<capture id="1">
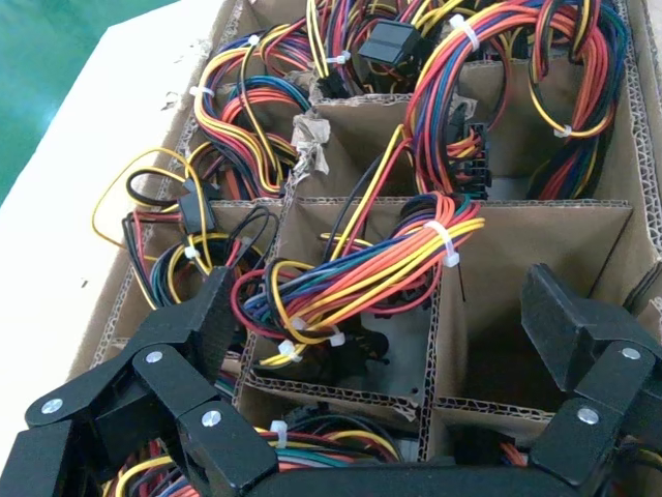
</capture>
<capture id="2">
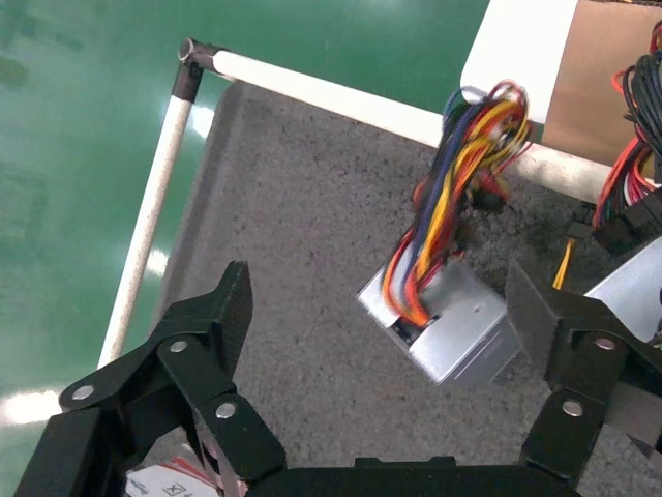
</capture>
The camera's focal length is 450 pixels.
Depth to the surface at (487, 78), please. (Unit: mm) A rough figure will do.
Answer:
664 mm
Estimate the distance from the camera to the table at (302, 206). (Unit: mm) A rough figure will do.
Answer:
587 mm
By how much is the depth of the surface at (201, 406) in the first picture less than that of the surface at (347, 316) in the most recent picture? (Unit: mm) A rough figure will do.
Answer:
444 mm
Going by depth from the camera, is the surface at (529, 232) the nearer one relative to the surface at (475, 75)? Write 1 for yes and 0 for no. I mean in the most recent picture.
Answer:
1
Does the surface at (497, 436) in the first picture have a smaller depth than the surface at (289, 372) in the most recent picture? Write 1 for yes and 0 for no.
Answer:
1
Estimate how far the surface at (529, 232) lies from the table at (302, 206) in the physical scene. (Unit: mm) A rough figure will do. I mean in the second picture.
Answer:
288 mm
